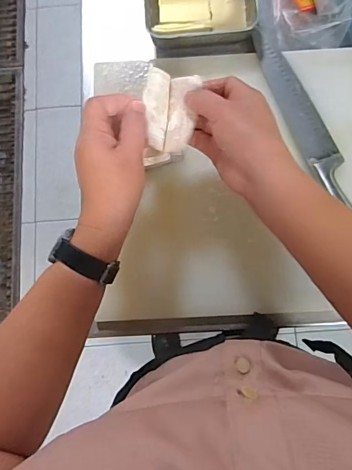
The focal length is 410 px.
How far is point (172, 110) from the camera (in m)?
0.37
